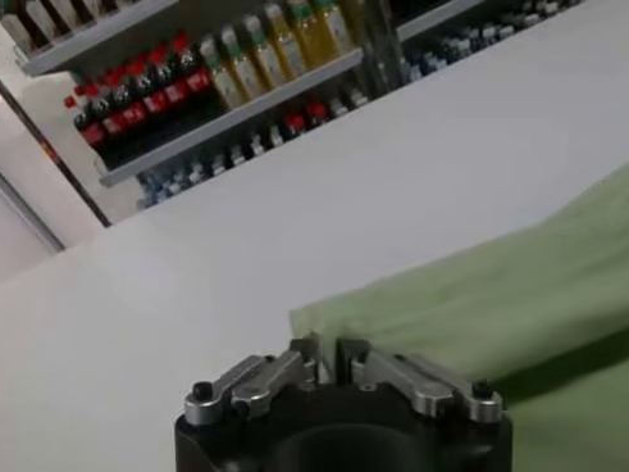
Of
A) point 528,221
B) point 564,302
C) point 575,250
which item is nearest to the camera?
point 564,302

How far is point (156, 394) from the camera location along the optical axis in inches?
12.82

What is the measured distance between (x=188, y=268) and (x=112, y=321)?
96 millimetres

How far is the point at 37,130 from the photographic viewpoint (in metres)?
1.14

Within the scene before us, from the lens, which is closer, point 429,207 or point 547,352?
point 547,352

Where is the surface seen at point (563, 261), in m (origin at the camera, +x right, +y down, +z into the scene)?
(0.155, 0.016, 0.266)

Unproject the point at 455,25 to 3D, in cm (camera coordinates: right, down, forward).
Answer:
(47.8, -71.4, 145.1)

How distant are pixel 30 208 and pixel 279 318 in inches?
79.29

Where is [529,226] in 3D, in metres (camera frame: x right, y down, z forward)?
(0.153, -0.007, 0.305)

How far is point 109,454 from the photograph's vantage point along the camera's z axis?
295 millimetres

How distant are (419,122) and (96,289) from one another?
0.44m

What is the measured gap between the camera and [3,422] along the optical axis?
14.79 inches

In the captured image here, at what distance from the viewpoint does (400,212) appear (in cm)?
38.5

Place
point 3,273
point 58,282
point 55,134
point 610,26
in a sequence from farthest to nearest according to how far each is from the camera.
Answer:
point 3,273
point 55,134
point 58,282
point 610,26

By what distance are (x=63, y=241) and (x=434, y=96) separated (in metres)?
2.00

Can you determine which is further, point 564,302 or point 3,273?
point 3,273

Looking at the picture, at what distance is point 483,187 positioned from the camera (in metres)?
0.36

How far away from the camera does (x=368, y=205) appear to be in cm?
41.4

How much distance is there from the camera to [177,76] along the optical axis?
121.2cm

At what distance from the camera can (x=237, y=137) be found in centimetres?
149.2

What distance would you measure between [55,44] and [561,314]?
1.36m

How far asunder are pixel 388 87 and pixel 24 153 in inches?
61.76

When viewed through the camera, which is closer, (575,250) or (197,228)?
(575,250)
